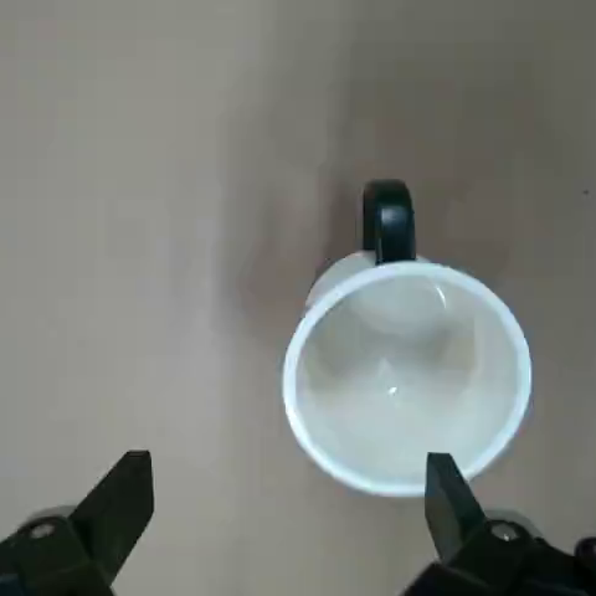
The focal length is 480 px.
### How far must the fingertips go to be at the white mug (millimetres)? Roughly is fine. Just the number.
116

